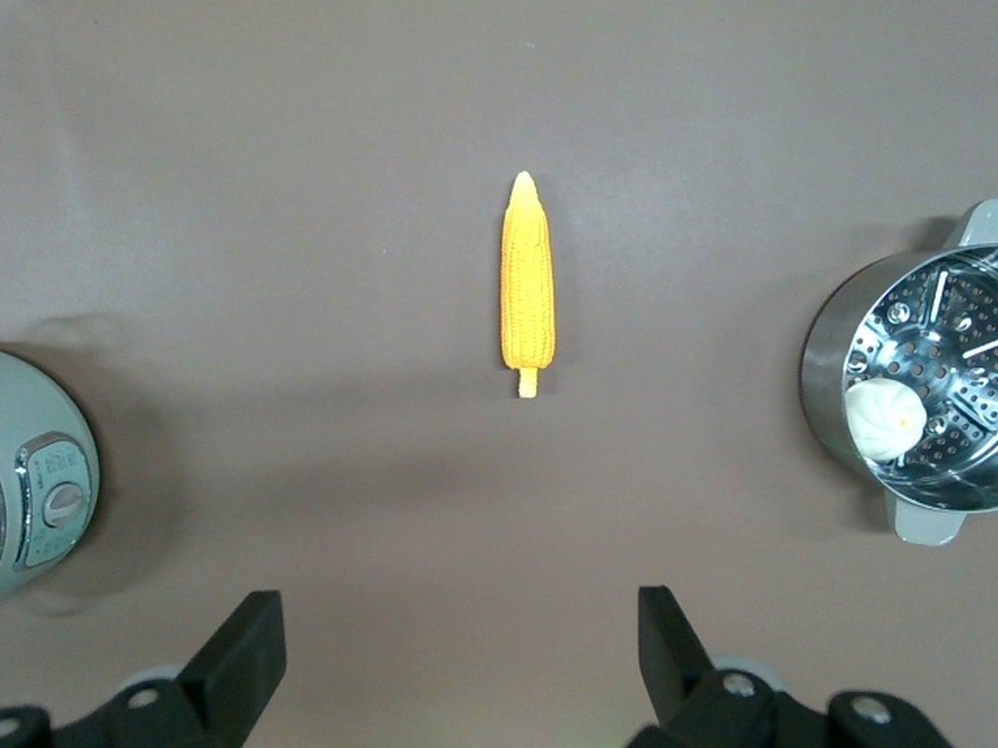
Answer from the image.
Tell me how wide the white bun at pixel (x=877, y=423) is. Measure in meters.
0.072 meters
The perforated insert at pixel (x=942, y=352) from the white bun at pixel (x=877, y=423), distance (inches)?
4.5 inches
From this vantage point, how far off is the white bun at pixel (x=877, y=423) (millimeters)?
554 millimeters
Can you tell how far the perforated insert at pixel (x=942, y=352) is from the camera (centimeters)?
58.9 centimeters
